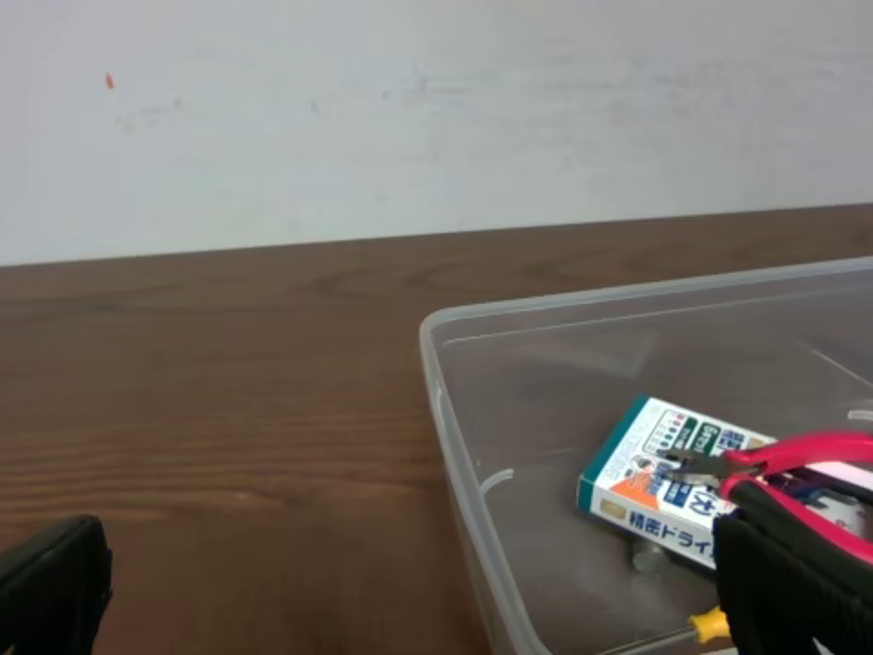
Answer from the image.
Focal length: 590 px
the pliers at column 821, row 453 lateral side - Right.
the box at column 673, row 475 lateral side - Right.
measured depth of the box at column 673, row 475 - 10.8 in.
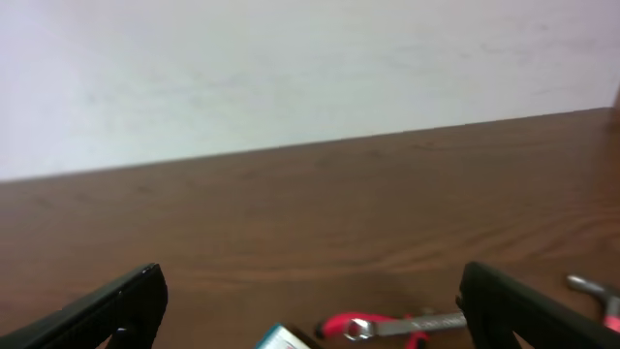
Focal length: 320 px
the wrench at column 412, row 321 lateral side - Right.
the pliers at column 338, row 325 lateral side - Right.
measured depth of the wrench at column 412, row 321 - 10.0 in.
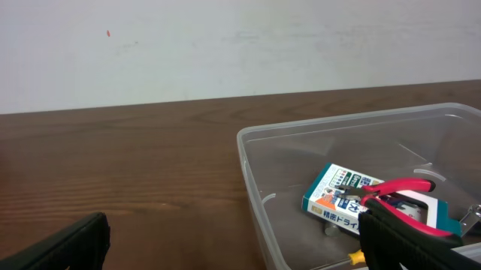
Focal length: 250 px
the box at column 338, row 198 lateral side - Right.
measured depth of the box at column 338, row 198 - 10.7 in.
